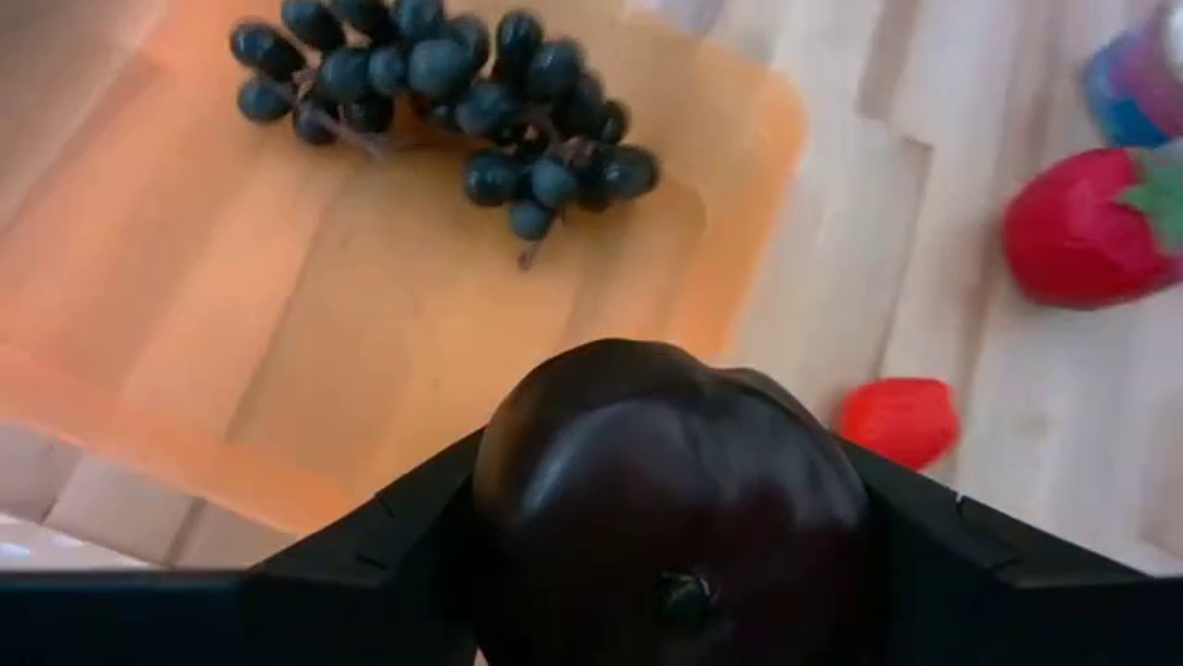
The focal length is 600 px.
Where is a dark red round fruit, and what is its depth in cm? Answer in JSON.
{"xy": [671, 496], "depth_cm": 6.9}
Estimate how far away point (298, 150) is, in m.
0.232
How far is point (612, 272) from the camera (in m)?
0.243
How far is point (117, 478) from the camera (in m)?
0.197
